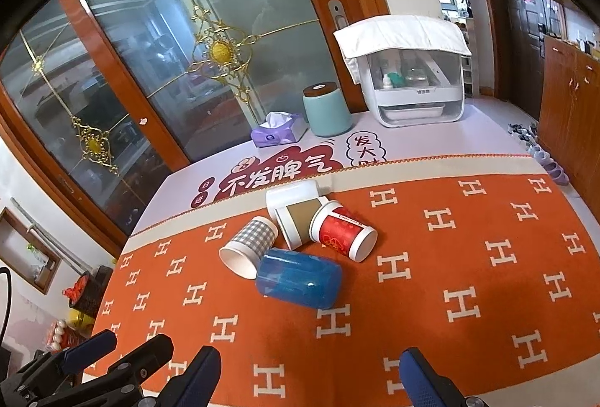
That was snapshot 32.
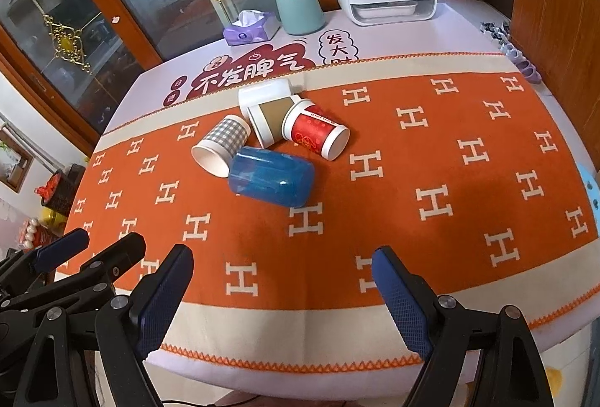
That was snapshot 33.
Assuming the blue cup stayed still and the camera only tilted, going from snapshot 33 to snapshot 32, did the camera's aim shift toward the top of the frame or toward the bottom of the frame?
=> Toward the top of the frame
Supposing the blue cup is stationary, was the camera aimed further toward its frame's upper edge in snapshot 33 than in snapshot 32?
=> No
